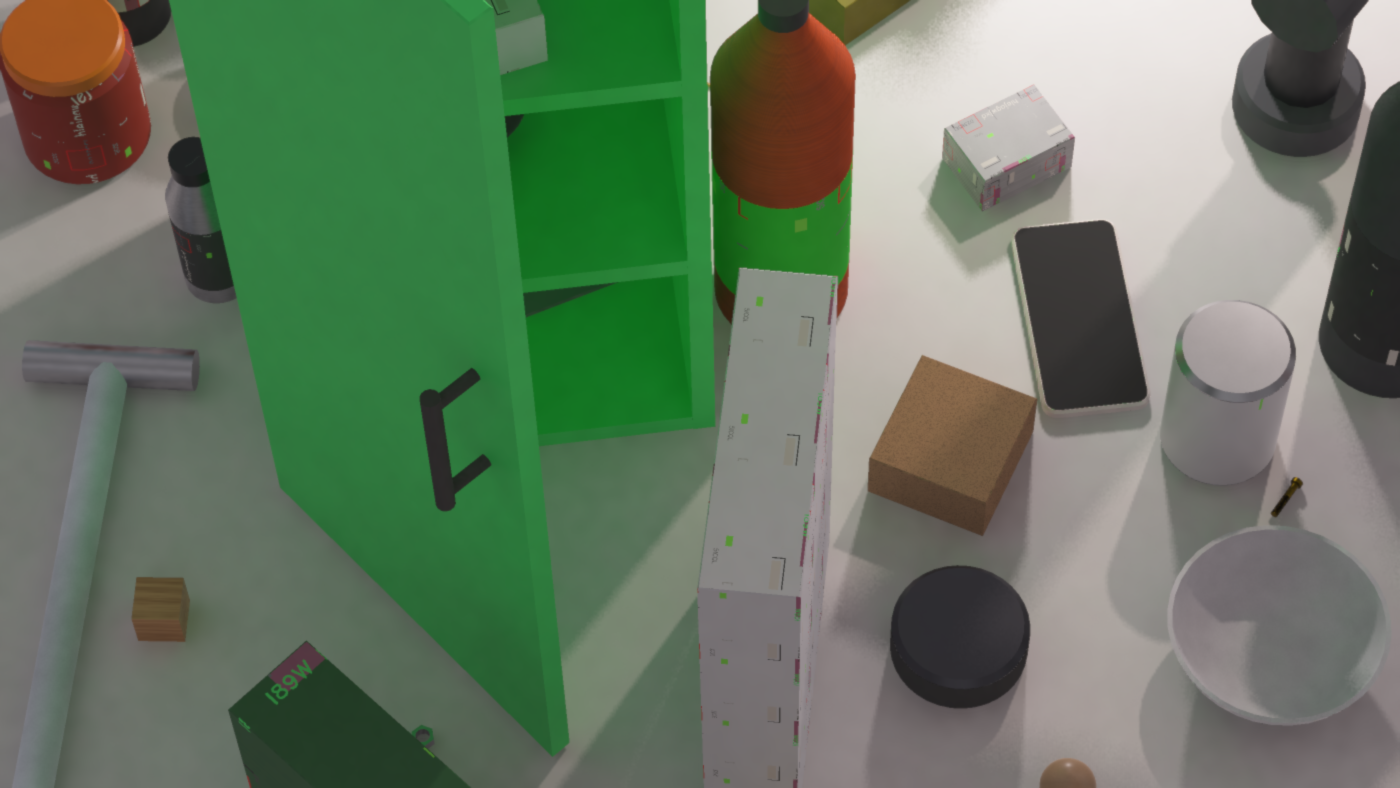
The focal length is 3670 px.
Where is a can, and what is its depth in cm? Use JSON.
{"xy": [1227, 392], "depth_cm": 222.8}
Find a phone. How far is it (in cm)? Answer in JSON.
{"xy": [1080, 318], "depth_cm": 237.7}
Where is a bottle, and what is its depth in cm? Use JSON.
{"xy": [197, 224], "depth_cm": 232.4}
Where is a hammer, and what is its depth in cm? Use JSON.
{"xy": [82, 519], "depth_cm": 229.1}
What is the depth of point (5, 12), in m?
2.530
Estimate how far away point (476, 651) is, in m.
2.211
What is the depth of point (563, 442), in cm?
234.3
